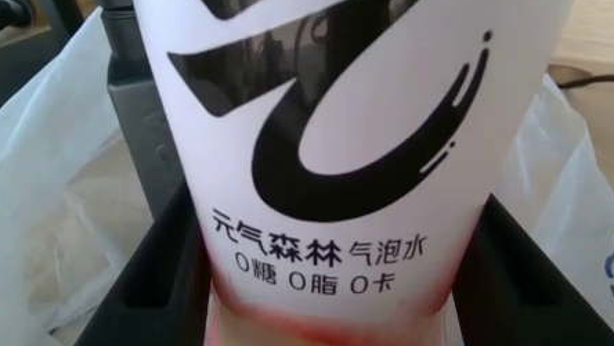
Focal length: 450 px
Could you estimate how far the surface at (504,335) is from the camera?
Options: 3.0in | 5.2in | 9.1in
3.0in
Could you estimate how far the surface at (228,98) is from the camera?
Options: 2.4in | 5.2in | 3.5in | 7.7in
2.4in
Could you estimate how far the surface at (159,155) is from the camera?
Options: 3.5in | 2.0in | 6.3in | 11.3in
6.3in
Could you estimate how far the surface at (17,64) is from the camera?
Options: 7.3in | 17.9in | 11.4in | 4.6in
17.9in
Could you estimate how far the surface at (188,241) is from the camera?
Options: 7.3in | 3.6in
3.6in
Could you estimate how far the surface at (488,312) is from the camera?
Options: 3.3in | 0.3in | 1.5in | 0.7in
3.3in
